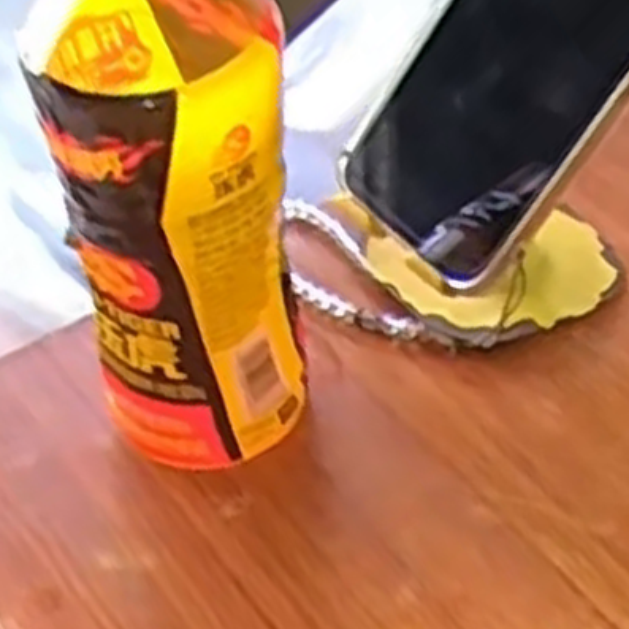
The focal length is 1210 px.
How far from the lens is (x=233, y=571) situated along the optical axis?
391 mm

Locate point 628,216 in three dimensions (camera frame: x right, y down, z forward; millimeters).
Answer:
(129, -40, 508)

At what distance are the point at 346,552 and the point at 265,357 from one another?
2.71 inches

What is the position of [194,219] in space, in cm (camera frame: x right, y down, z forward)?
(-3.3, -2.6, 34.1)

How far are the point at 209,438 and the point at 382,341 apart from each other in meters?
0.086

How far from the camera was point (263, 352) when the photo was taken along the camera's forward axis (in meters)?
0.396

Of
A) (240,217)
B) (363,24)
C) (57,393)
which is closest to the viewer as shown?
(240,217)

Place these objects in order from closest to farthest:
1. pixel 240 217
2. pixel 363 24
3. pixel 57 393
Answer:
pixel 240 217, pixel 57 393, pixel 363 24

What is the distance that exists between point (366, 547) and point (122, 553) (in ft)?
0.267

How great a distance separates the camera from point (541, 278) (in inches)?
18.57

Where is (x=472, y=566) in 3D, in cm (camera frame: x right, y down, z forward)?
(5.1, 8.1, 38.5)

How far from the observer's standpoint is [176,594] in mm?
384

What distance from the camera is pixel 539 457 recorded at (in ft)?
1.366

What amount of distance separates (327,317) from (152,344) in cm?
10.0

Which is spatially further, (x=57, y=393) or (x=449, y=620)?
(x=57, y=393)

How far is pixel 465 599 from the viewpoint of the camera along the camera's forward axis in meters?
0.376

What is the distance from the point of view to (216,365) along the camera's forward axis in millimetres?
383

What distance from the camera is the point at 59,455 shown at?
42.9 cm

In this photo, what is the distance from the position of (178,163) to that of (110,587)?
145 millimetres

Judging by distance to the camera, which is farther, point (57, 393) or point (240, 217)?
point (57, 393)

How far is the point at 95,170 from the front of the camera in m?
0.333

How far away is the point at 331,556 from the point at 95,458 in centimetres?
9.5
